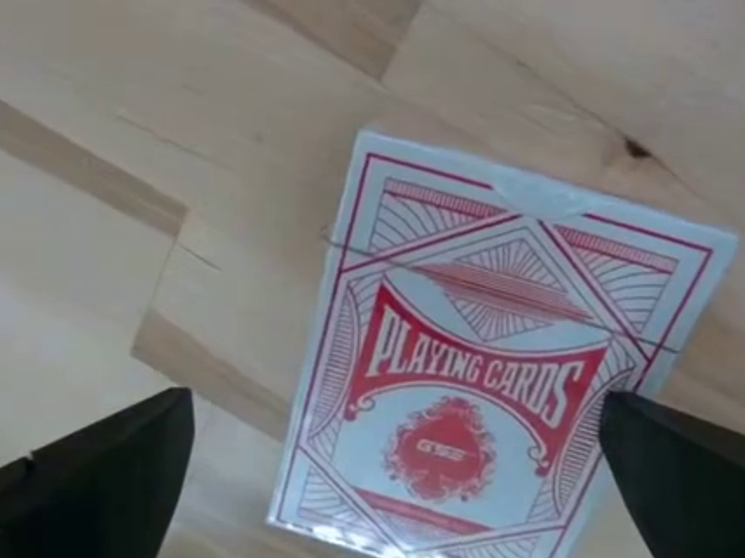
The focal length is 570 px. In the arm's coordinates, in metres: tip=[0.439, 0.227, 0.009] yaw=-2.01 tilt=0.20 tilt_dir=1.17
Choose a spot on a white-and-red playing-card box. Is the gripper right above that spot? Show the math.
White-and-red playing-card box: pixel (477, 370)
Where the gripper would land: (405, 401)
Offset right in the image ≈ 0.013 m
Offset up in the image ≈ 0.008 m
Image right, in the arm's axes = (cos(yaw), sin(yaw)) = (cos(-2.01), sin(-2.01)) = (-0.425, -0.905)
Image up, in the arm's axes = (-sin(yaw), cos(yaw)) = (0.905, -0.425)
Move = offset right · image right + offset up · image up = 0.013 · (-0.425, -0.905) + 0.008 · (0.905, -0.425) = (0.002, -0.015) m
Goal = tip + move = (0.439, 0.227) + (0.002, -0.015) = (0.441, 0.212) m
Length of the move = √(0.002² + (-0.015)²) = 0.015 m
Lined up (within 0.02 m)? 0.015 < 0.02, so yes
